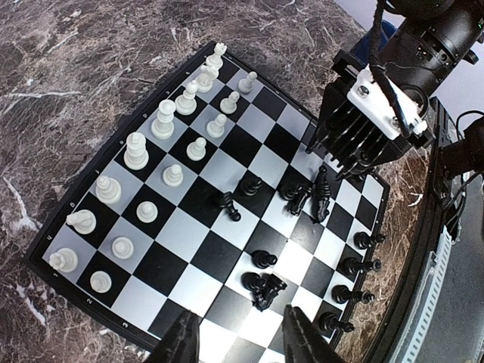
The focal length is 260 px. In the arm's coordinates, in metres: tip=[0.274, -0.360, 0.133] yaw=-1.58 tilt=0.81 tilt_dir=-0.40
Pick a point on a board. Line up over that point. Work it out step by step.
Board: at (189, 261)
Going straight down, the gripper lands at: (191, 293)
Offset right in the picture ~ -0.001 m
Offset up in the picture ~ 0.025 m
Picture right, in the arm's axes = (cos(yaw), sin(yaw)) = (cos(-1.58), sin(-1.58)) = (-0.009, -1.000)
Picture up, in the arm's axes = (-sin(yaw), cos(yaw)) = (1.000, -0.009)
Move = offset right * picture right + offset up * picture up = -0.001 * (-0.009, -1.000) + 0.025 * (1.000, -0.009) = (0.025, 0.001) m
Goal = tip + move = (0.274, -0.360) + (0.025, 0.001) = (0.299, -0.359) m
Length of the move = sqrt(0.025**2 + 0.001**2) = 0.025 m
Lined up before the move (within 0.02 m)? 0.025 >= 0.02, so no
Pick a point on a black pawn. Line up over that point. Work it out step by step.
Black pawn: at (262, 259)
Going straight down, the gripper lands at: (191, 293)
Offset right in the picture ~ 0.056 m
Offset up in the picture ~ 0.028 m
Picture right, in the arm's axes = (cos(yaw), sin(yaw)) = (cos(-1.58), sin(-1.58)) = (-0.009, -1.000)
Picture up, in the arm's axes = (-sin(yaw), cos(yaw)) = (1.000, -0.009)
Move = offset right * picture right + offset up * picture up = 0.056 * (-0.009, -1.000) + 0.028 * (1.000, -0.009) = (0.027, -0.056) m
Goal = tip + move = (0.274, -0.360) + (0.027, -0.056) = (0.301, -0.416) m
Length of the move = sqrt(0.027**2 + (-0.056)**2) = 0.062 m
Lined up before the move (within 0.02 m)? 0.062 >= 0.02, so no
